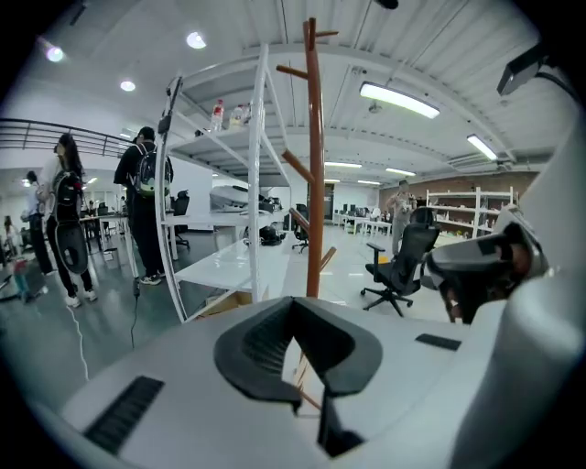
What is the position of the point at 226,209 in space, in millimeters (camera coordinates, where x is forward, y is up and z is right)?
(1052, 187, -532)

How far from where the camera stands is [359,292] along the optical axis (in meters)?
1.623

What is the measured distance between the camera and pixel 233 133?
51.8 centimetres

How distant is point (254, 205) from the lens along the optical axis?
523mm

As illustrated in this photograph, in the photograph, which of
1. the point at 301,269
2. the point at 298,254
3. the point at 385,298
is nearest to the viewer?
the point at 385,298

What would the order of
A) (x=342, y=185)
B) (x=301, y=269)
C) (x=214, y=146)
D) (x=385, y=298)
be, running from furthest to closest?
(x=342, y=185), (x=301, y=269), (x=385, y=298), (x=214, y=146)

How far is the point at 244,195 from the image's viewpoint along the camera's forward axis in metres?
1.086

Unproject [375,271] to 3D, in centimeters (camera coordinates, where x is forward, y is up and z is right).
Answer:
(124.6, -39.8, 84.6)

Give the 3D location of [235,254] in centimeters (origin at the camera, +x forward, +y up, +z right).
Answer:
(114.3, -19.0, -49.0)

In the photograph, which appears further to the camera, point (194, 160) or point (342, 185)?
point (342, 185)

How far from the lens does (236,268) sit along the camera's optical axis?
87.5cm

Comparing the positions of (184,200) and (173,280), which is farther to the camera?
(184,200)

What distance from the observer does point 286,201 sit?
211.83 inches

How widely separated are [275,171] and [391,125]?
2.771m

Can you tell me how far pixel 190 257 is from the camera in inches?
79.07

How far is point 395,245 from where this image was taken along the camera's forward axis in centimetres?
265.2

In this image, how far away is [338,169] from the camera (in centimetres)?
471.3

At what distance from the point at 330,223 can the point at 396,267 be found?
438.2 centimetres

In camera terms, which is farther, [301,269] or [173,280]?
[301,269]

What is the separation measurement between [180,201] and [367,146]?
4.636 metres

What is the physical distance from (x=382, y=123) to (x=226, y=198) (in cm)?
316.0

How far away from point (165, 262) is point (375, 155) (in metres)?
5.115

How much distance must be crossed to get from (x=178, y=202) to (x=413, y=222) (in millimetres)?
3615
